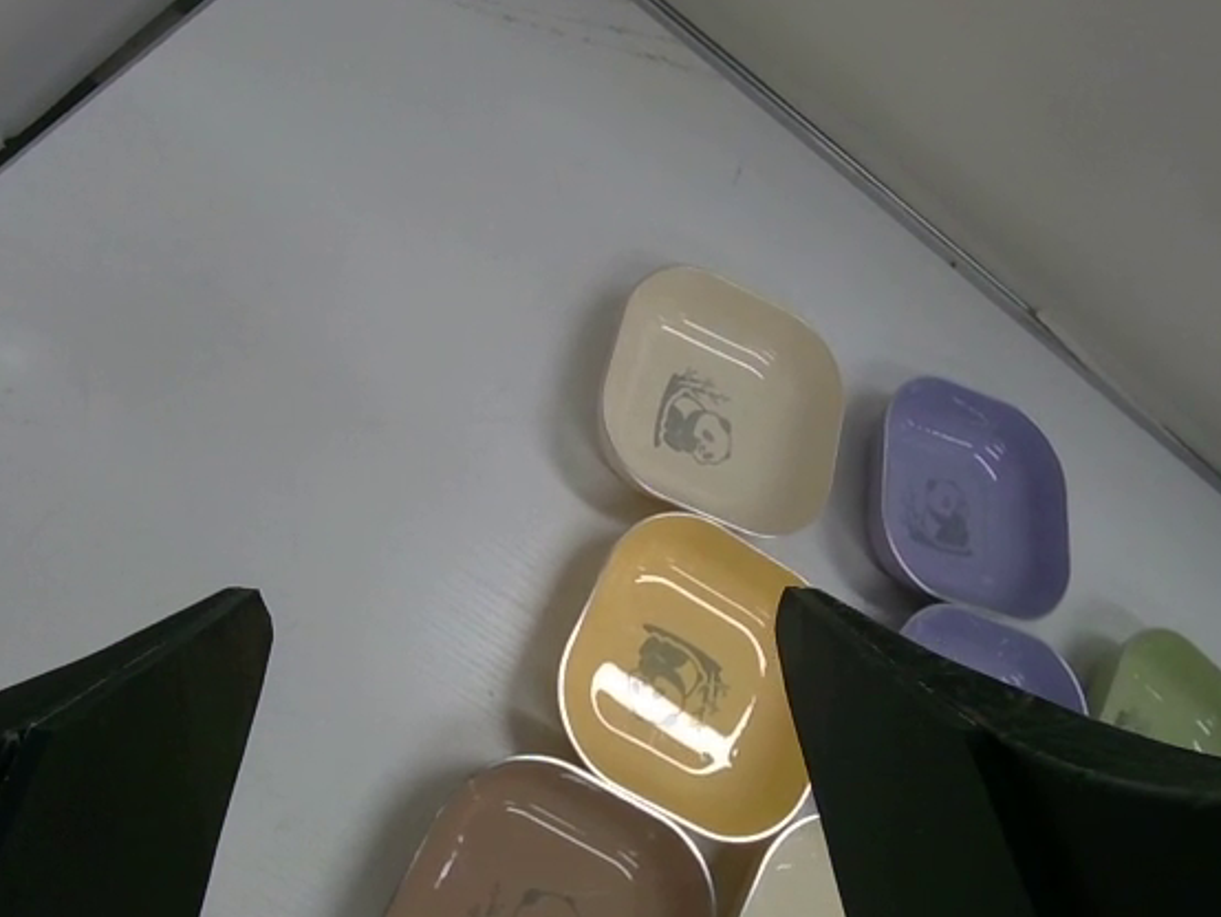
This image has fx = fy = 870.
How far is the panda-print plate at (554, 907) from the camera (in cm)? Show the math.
Actual span ≈ 14.1 cm
Edge pixels: (397, 893), (712, 893)
Span in pixels = 712 - 397 = 315 px
Distance = focal length · actual span / span in pixels = 870 · 14.1 / 315 = 38.9 cm
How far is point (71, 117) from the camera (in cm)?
42.0
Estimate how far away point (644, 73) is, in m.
0.564
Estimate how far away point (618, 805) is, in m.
0.391
